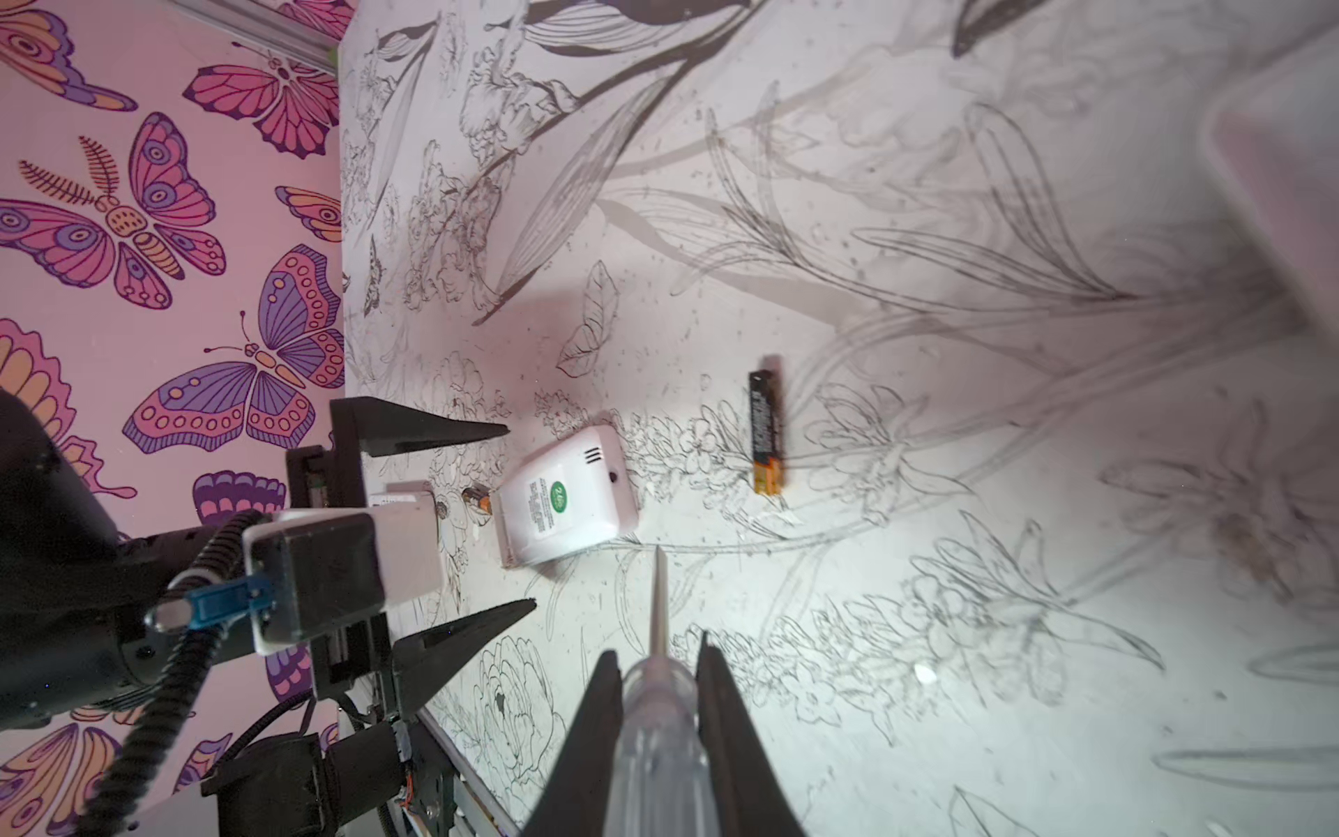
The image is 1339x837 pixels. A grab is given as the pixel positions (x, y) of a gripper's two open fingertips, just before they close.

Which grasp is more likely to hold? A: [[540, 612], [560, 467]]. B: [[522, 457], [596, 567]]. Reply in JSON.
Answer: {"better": "B", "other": "finger_hits_object"}

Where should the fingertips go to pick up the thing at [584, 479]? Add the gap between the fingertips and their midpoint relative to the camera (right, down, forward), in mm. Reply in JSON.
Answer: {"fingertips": [[540, 444], [570, 575]], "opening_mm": 75, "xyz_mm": [-60, 55, 278]}

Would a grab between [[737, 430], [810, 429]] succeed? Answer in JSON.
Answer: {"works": true}

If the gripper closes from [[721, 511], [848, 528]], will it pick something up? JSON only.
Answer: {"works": false, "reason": "misses"}

